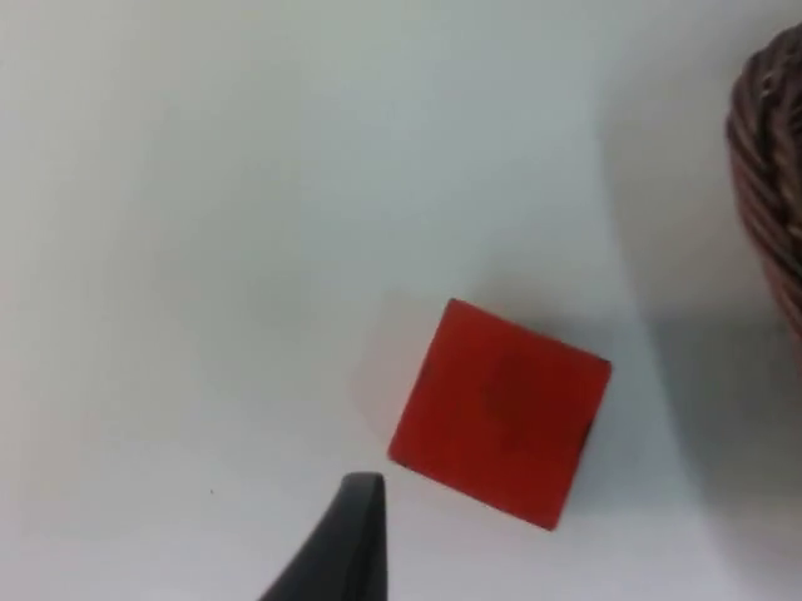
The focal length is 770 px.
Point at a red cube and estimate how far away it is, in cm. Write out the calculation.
Location: (496, 420)
Edge pixels: (417, 379), (582, 447)
Size in the image = √((582 − 417)² + (447 − 379)²) = 178 px
Actual size ≈ 4.8 cm
Depth = focal length × actual size / size in the image = 770 × 4.8 / 178 = 20.8 cm
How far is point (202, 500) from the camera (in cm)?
25.1
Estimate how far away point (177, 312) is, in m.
0.264
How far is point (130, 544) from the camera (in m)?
0.249
